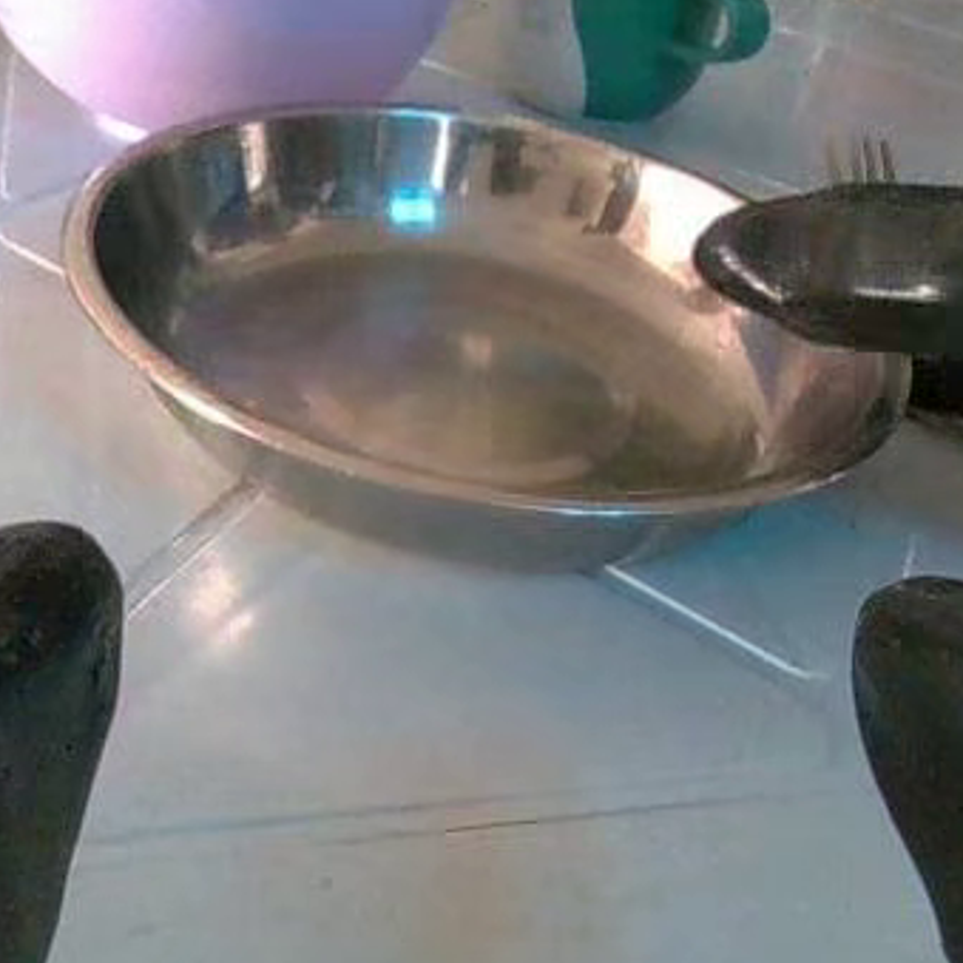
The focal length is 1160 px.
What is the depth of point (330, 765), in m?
0.15
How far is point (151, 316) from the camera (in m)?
0.22
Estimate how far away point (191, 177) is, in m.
0.24
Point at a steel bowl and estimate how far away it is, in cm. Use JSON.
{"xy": [436, 322], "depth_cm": 25.5}
